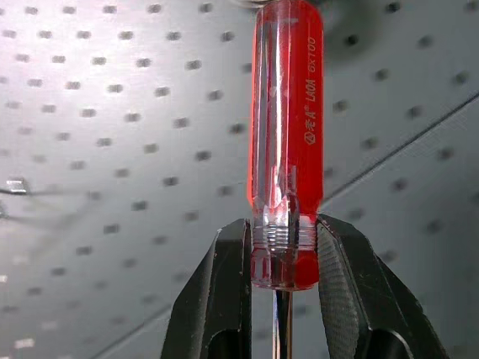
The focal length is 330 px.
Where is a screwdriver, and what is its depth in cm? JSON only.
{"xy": [286, 134], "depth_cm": 10.4}
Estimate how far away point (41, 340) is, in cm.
24.0
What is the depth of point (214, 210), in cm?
20.2
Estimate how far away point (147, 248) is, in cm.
21.6
